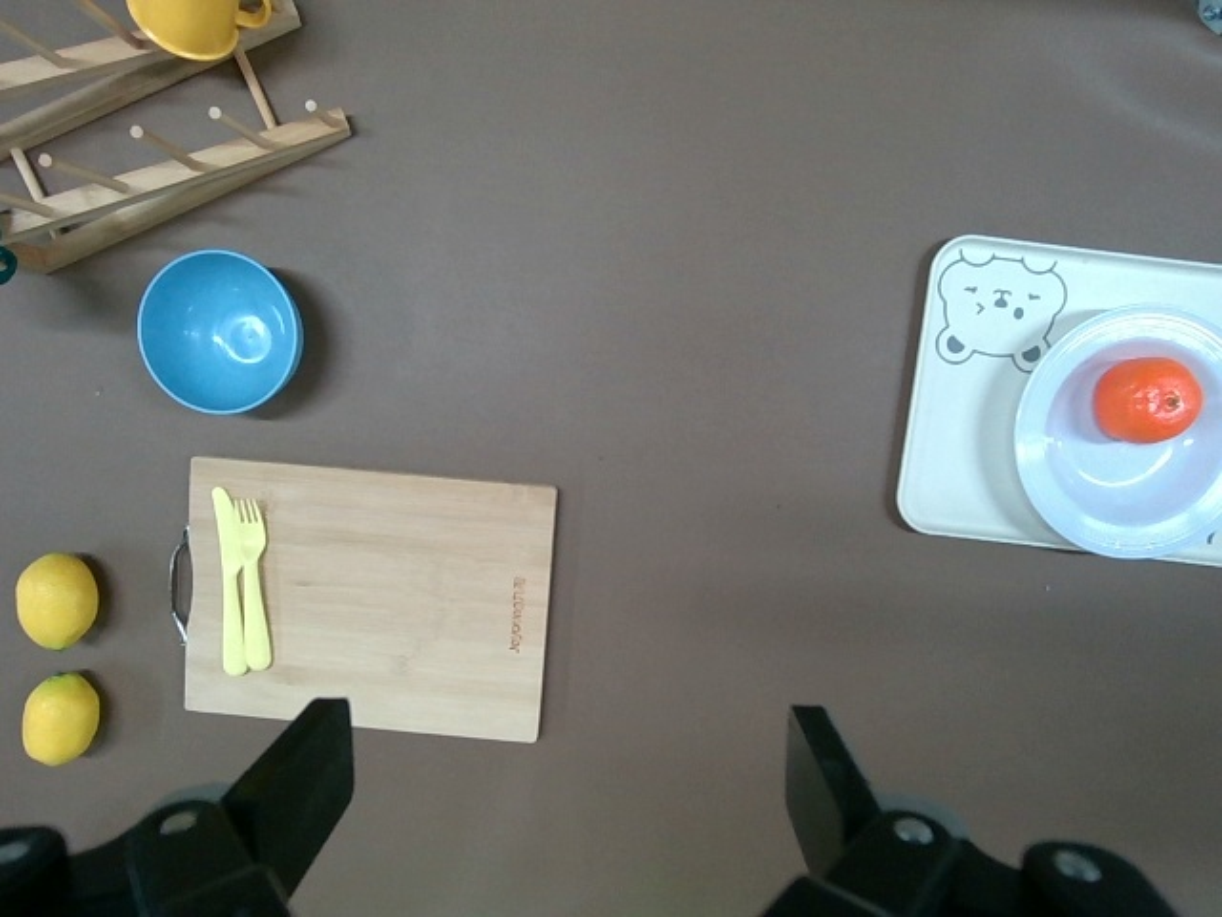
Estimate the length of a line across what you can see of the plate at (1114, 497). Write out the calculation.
True size ≈ 22.2 cm
Edges: (1117, 308), (1117, 556)
Apparent size = 556 - 308 = 248 px
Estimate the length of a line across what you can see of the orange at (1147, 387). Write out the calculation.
True size ≈ 7.0 cm
Edges: (1147, 358), (1147, 442)
Apparent size = 442 - 358 = 84 px
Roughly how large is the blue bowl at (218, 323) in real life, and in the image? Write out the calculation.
True size ≈ 13.0 cm
Edges: (168, 266), (267, 398)
Apparent size = √((267 - 168)² + (398 - 266)²) = 165 px
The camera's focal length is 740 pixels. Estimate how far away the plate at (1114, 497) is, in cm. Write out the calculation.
Depth = focal length × true size / apparent size = 740 × 22.2 / 248 = 66.2 cm
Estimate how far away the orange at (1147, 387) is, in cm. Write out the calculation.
Depth = focal length × true size / apparent size = 740 × 7.0 / 84 = 61.7 cm
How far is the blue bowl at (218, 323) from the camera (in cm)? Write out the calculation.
Depth = focal length × true size / apparent size = 740 × 13.0 / 165 = 58.3 cm
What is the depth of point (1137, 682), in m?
0.685
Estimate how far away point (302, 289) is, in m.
0.658
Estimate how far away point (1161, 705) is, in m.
0.687
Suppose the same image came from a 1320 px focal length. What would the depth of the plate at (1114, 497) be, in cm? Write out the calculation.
Depth = focal length × true size / apparent size = 1320 × 22.2 / 248 = 118.2 cm
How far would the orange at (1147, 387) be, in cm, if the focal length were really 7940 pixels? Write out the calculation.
Depth = focal length × true size / apparent size = 7940 × 7.0 / 84 = 661.7 cm
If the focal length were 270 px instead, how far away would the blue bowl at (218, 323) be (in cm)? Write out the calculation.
Depth = focal length × true size / apparent size = 270 × 13.0 / 165 = 21.3 cm
